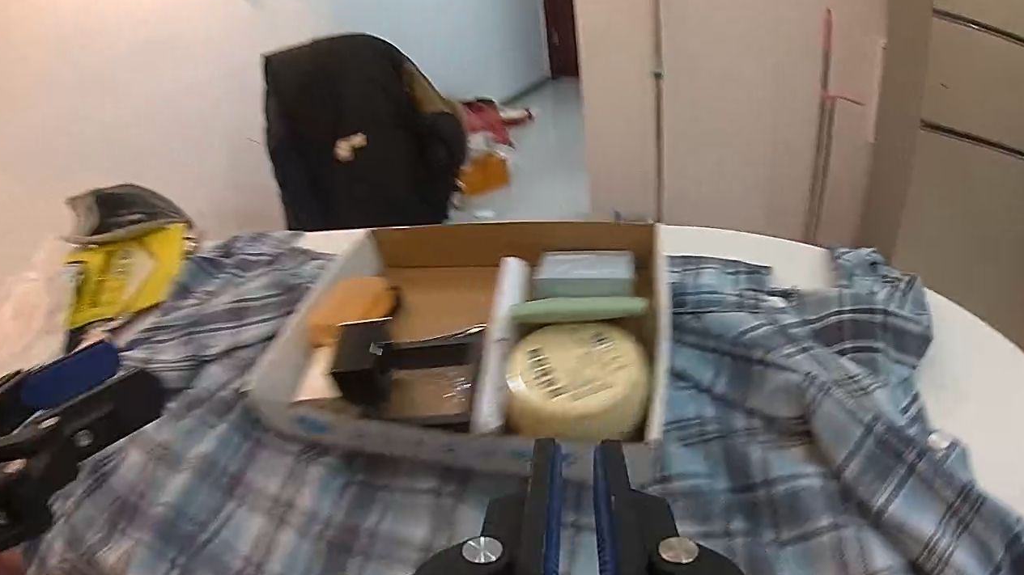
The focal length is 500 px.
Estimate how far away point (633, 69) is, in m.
1.383
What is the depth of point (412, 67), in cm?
128.1
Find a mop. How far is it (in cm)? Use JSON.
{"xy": [656, 69], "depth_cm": 135.3}
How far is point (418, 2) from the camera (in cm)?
230.3
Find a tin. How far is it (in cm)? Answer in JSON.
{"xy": [579, 381], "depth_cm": 23.1}
